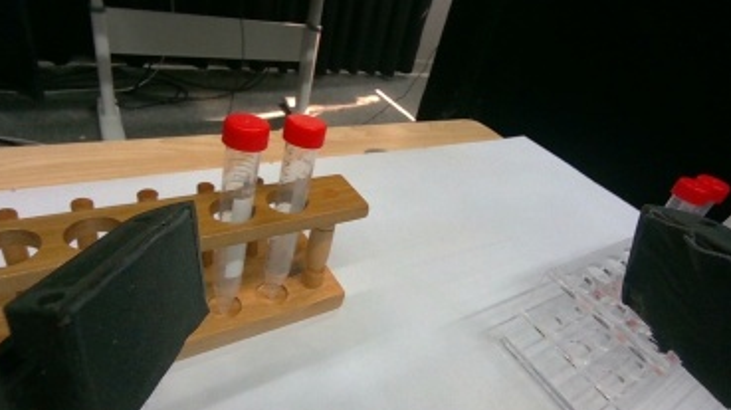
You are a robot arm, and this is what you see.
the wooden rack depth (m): 0.175
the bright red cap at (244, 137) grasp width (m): 0.019
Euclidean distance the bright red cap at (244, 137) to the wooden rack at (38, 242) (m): 0.094
